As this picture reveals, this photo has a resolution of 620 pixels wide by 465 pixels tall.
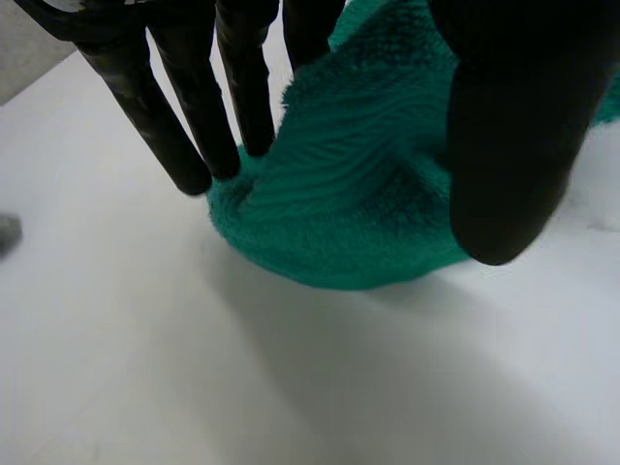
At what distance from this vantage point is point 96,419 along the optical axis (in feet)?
0.60

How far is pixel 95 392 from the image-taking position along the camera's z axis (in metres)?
0.19

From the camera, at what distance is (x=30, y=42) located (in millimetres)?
523

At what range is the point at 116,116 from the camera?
32.8 cm

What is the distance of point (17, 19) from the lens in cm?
50.6

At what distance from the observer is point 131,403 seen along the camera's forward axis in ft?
0.60
